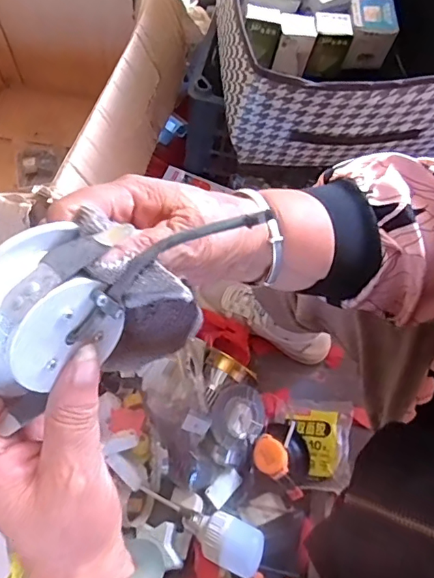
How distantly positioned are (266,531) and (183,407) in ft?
0.661

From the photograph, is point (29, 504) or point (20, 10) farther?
point (20, 10)

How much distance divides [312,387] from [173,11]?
663 mm

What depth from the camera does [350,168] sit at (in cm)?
33.6

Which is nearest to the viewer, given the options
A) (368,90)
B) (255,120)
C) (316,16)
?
(368,90)

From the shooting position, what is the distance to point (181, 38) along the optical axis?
2.515 ft

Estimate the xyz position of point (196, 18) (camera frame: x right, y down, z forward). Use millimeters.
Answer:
(-45, -619, 1035)

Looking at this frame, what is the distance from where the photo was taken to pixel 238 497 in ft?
2.443

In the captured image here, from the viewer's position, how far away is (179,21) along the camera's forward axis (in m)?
0.757

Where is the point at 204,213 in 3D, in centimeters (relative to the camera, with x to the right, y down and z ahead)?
(-0.7, -4.1, 25.0)

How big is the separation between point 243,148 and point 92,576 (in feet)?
1.733

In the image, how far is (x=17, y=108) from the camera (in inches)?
38.71

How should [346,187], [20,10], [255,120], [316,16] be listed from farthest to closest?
[20,10] → [316,16] → [255,120] → [346,187]

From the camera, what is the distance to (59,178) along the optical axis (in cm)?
53.5

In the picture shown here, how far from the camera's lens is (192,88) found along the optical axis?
0.705m

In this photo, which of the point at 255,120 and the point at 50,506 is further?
the point at 255,120

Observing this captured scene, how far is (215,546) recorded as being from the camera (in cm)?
68.6

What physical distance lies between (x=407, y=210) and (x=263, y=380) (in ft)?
1.934

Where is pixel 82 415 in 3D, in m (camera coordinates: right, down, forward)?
(-0.060, 0.054, 0.215)

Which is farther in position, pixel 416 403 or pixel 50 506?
pixel 416 403

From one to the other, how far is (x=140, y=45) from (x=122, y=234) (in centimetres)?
52.7

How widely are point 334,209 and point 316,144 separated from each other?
0.343m

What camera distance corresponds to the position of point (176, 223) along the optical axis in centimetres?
24.0
